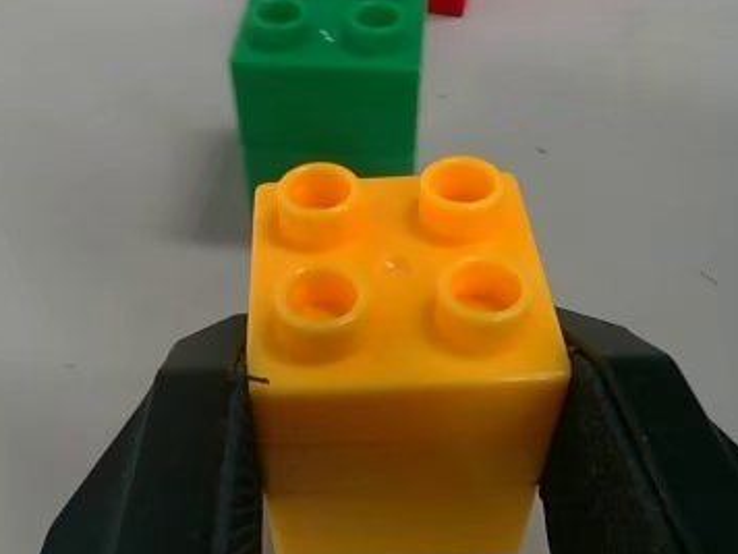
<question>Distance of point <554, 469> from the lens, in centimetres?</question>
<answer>9 centimetres, roughly.</answer>
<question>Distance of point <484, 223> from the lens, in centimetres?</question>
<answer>9 centimetres, roughly.</answer>
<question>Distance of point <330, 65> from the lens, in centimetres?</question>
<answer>13 centimetres, roughly.</answer>
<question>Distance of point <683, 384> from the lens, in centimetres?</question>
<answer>8 centimetres, roughly.</answer>
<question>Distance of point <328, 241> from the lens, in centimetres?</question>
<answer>9 centimetres, roughly.</answer>
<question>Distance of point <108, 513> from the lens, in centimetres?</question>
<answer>7 centimetres, roughly.</answer>
